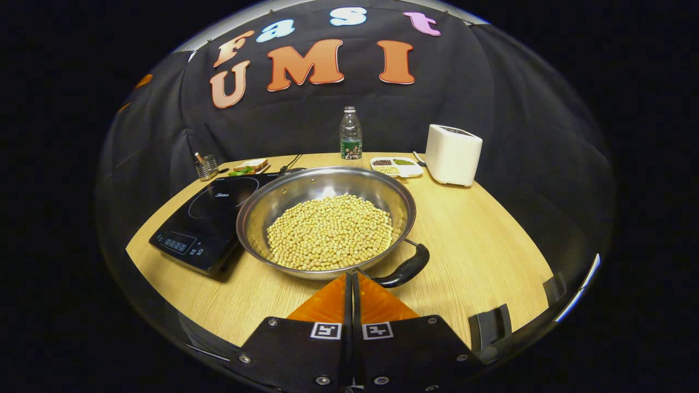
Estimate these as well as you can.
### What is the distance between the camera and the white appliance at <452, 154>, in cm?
Approximately 37.9 cm.

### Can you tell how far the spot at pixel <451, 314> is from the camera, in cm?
14.3 cm or so.

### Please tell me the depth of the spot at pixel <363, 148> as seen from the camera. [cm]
The camera is 78.0 cm from the spot at pixel <363, 148>.

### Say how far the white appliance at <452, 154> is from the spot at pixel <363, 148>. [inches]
About 18.5 in, straight-line.

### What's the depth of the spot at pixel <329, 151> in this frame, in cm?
The spot at pixel <329, 151> sits about 78.9 cm away.

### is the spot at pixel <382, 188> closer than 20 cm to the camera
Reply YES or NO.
NO

